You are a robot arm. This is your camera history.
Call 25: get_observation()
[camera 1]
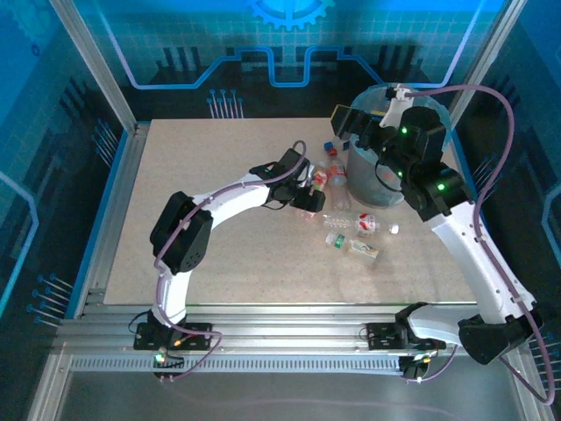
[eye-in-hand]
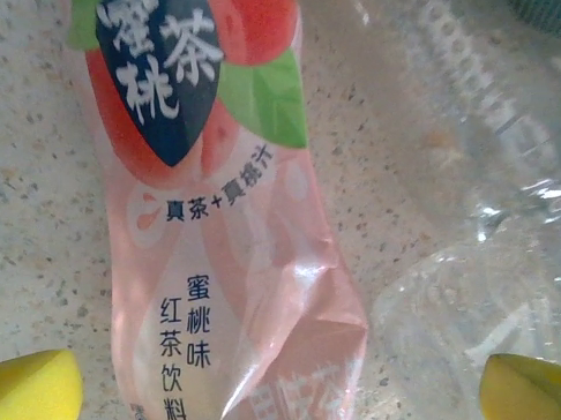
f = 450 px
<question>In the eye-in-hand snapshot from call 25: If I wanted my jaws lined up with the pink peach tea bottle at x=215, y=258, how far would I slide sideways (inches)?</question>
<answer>Left: 0.6 in.</answer>
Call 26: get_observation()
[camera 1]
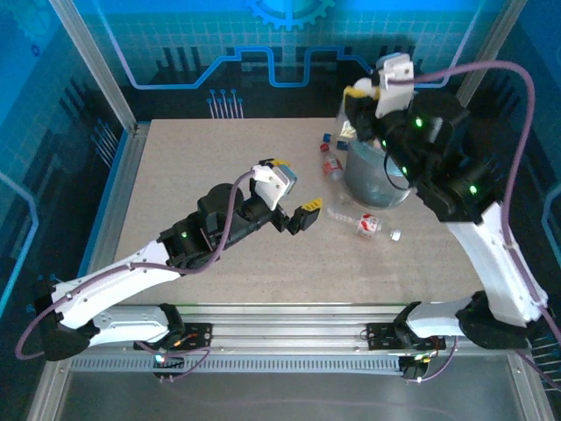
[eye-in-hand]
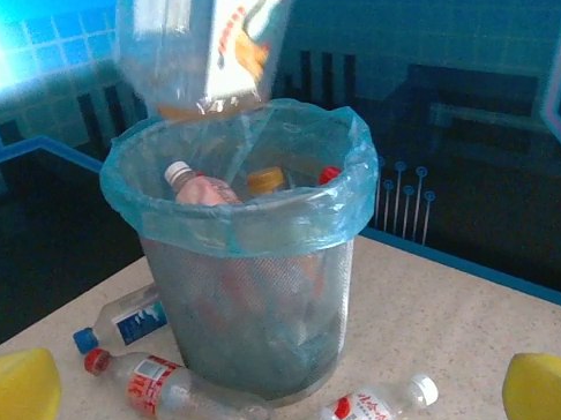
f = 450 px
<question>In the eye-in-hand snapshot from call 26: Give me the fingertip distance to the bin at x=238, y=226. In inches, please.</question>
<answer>About 10.1 in.</answer>
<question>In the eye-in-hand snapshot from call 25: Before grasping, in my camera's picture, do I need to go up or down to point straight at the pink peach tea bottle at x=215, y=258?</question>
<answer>Up.</answer>
